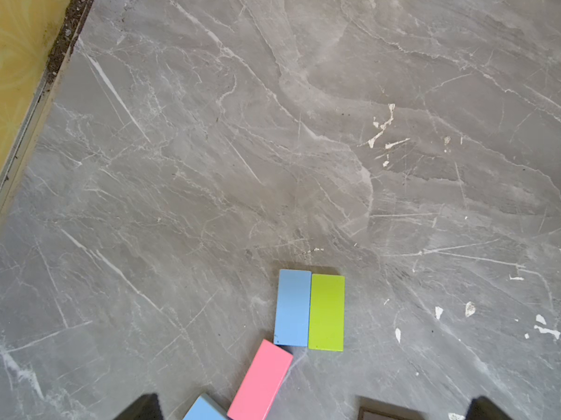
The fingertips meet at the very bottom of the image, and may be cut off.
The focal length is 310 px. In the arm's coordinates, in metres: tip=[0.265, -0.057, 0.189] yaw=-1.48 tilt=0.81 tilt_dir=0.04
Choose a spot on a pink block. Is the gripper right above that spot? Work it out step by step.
Pink block: at (266, 374)
Where the gripper would land: (296, 374)
Error right in the image ≈ -0.025 m
Error up in the image ≈ 0.001 m
Image right, in the arm's axes = (cos(yaw), sin(yaw)) = (cos(-1.48), sin(-1.48)) = (0.091, -0.996)
Image up, in the arm's axes = (-sin(yaw), cos(yaw)) = (0.996, 0.091)
Move = error right × image right + error up × image up = -0.025 × (0.091, -0.996) + 0.001 × (0.996, 0.091) = (-0.001, 0.025) m
Goal = tip + move = (0.265, -0.057) + (-0.001, 0.025) = (0.264, -0.032) m
Distance to move = √((-0.001)² + 0.025²) = 0.025 m
Lined up (within 0.02 m)? 0.025 ≥ 0.02, so no
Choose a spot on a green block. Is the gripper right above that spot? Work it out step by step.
Green block: at (328, 286)
Where the gripper would land: (296, 374)
Error right in the image ≈ 0.027 m
Error up in the image ≈ 0.068 m
Image right, in the arm's axes = (cos(yaw), sin(yaw)) = (cos(-1.48), sin(-1.48)) = (0.091, -0.996)
Image up, in the arm's axes = (-sin(yaw), cos(yaw)) = (0.996, 0.091)
Move = error right × image right + error up × image up = 0.027 × (0.091, -0.996) + 0.068 × (0.996, 0.091) = (0.070, -0.021) m
Goal = tip + move = (0.265, -0.057) + (0.070, -0.021) = (0.335, -0.078) m
Distance to move = √(0.070² + (-0.021)²) = 0.073 m
Lined up (within 0.02 m)? 0.073 ≥ 0.02, so no
